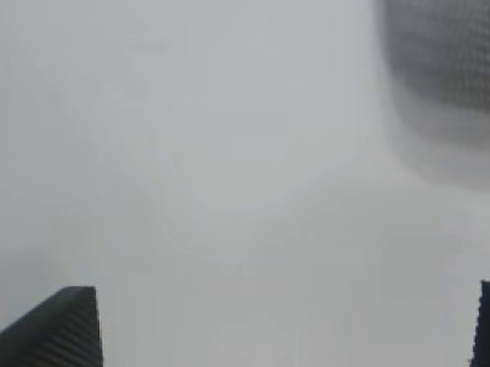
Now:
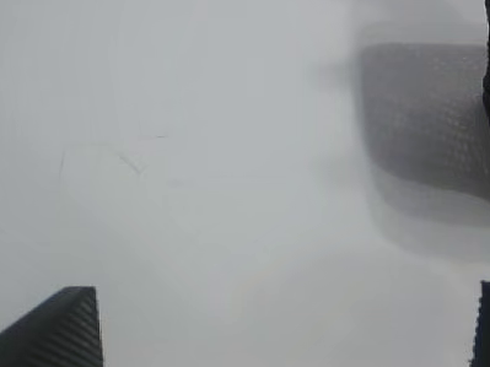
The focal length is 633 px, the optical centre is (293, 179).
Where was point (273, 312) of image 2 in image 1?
[279, 244]
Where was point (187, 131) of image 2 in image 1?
[186, 39]
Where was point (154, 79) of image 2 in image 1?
out of view
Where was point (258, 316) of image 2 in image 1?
[263, 247]
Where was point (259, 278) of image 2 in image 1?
[265, 206]
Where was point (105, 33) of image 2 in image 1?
out of view
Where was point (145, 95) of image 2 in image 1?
out of view
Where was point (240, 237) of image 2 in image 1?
[244, 161]
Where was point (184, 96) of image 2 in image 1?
out of view
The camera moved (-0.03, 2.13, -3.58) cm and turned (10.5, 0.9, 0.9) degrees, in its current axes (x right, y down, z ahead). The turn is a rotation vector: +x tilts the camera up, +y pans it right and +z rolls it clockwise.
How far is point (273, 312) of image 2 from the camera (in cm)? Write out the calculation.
In image 1: (279, 244)
Lens distortion: small
With the camera's turn undone = (279, 244) rotated by (-10.5, -0.9, -0.9) degrees = (270, 365)
Disparity in y = 365 - 312 = 53 px
Pixels from centre = 365 - 179 = 186 px
Depth = (focal length * move down - pixels from centre * move ahead) / disparity = (633 * 2.13 - 186 * (-3.58)) / 53 = (1348.29 - (-665.88)) / 53 = 2014.17 / 53 = 38.0 cm
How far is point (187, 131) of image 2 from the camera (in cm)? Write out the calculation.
In image 1: (186, 39)
Lens distortion: small
With the camera's turn undone = (186, 39) rotated by (-10.5, -0.9, -0.9) degrees = (177, 159)
Disparity in y = 159 - 131 = 28 px
Pixels from centre = 159 - 179 = -20 px
Depth = (focal length * move down - pixels from centre * move ahead) / disparity = (633 * 2.13 - (-20) * (-3.58)) / 28 = (1348.29 - 71.6) / 28 = 1276.69 / 28 = 45.6 cm
